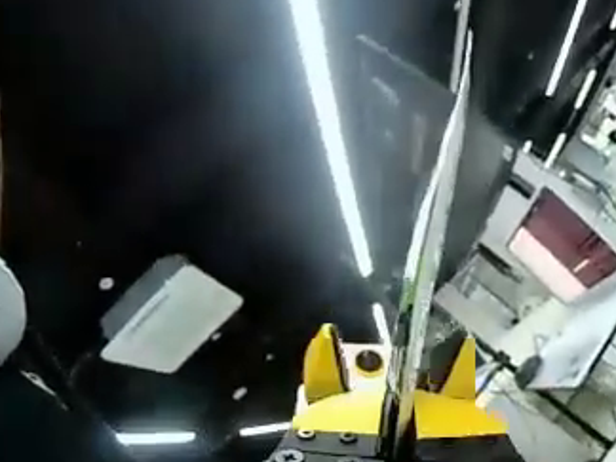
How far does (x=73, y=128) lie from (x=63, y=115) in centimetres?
9.6

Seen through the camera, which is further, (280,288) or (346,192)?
(280,288)

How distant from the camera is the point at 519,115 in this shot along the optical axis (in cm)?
465.0

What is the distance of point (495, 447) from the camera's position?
72mm

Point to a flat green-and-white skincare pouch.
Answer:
[430, 215]

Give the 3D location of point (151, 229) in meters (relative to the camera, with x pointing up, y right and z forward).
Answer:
(-0.002, -1.036, 2.482)

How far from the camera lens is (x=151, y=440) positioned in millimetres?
3776

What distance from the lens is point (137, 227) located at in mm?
2404

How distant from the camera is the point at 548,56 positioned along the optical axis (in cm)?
410.5

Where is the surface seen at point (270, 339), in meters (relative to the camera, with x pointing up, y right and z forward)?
(-1.195, -0.438, 4.320)

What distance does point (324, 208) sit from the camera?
346.2 cm

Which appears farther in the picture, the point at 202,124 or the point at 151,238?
the point at 151,238

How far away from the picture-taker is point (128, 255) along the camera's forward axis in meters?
2.478

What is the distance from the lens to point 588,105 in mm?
4590

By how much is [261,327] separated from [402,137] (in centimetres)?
354.2

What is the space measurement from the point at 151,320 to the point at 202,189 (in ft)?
3.049

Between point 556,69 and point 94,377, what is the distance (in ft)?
20.445

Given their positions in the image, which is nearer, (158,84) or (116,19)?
(116,19)
